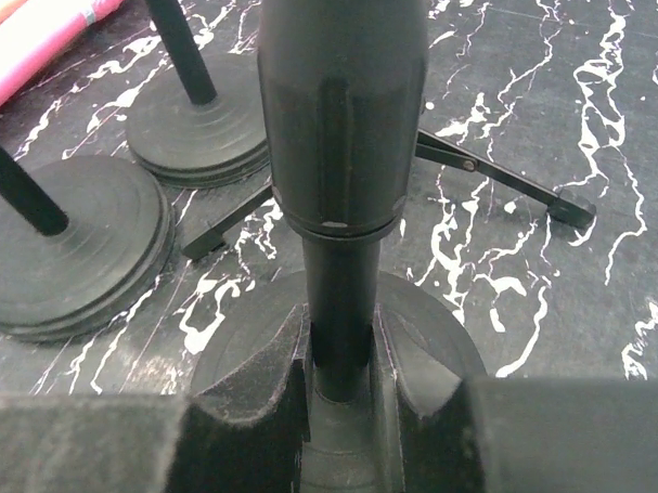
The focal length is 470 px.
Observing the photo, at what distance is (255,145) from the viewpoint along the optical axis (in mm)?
280

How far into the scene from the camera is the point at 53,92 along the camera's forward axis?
0.352 m

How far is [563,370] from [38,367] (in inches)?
9.81

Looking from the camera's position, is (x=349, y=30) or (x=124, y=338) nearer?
(x=349, y=30)

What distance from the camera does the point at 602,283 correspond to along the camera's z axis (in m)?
0.221

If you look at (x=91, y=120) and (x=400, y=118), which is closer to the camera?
(x=400, y=118)

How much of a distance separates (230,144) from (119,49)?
6.58 inches

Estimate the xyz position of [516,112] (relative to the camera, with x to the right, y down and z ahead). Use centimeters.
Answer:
(11.7, -8.4, 28.8)

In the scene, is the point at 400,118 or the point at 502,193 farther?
the point at 502,193

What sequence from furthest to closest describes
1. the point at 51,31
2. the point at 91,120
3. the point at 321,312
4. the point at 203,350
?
the point at 51,31
the point at 91,120
the point at 203,350
the point at 321,312

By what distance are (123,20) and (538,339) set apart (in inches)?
15.57

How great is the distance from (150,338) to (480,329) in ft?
0.529

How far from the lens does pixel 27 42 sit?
0.344 m

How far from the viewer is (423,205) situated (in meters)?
0.259

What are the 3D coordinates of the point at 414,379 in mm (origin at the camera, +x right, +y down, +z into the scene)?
(16, 24, 84)

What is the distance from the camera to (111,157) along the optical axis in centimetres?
28.6

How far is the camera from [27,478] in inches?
1.22

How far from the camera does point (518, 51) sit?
1.044ft

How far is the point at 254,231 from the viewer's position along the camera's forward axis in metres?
0.263

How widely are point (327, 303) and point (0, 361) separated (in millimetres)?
214

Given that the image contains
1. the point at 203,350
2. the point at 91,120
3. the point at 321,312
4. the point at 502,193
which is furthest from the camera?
the point at 91,120

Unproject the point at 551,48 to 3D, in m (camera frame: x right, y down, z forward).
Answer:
(0.153, -0.136, 0.316)

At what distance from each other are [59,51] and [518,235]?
14.14 inches
